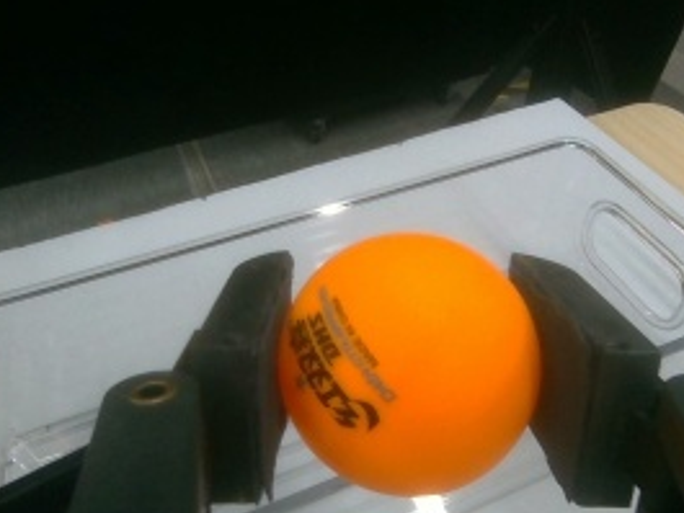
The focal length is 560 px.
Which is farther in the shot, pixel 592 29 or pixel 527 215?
pixel 592 29

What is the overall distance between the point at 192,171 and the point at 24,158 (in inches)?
14.65

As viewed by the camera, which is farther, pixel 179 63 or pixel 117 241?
pixel 179 63

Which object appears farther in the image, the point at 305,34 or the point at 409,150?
the point at 305,34

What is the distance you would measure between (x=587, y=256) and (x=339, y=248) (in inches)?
4.38

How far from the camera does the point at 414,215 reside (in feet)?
0.735

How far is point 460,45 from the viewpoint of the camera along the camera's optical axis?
124.5cm

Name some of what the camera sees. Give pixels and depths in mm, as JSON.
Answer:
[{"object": "orange ball", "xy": [409, 362], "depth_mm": 74}]

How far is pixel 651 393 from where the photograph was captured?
6.9 centimetres

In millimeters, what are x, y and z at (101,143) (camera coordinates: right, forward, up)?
(-483, 1133, 229)

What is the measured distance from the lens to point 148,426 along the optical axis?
62 millimetres

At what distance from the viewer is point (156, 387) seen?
0.070 m

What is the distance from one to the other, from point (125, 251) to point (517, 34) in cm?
121.1

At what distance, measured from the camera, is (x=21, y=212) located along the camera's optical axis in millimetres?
1290

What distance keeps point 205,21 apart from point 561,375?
1069 millimetres

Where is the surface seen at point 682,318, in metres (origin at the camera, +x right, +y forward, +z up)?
(0.124, 0.202, -0.023)

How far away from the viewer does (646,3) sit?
1.141 meters

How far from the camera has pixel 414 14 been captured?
1.141 metres
